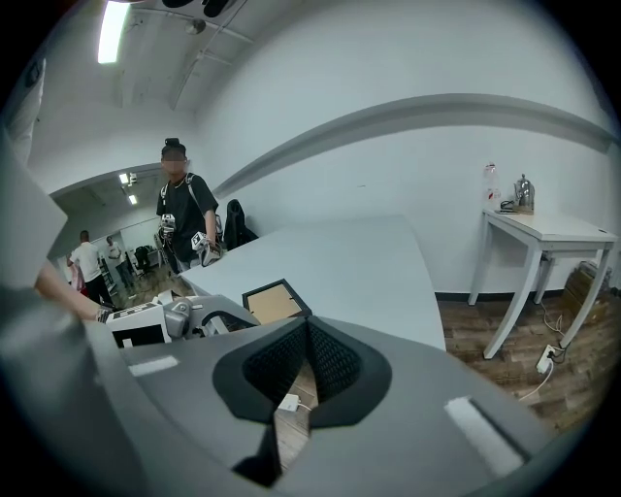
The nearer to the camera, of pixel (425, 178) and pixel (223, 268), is pixel (223, 268).
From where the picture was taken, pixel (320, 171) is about 1.17 m away.
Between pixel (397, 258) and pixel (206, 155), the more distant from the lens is pixel (206, 155).
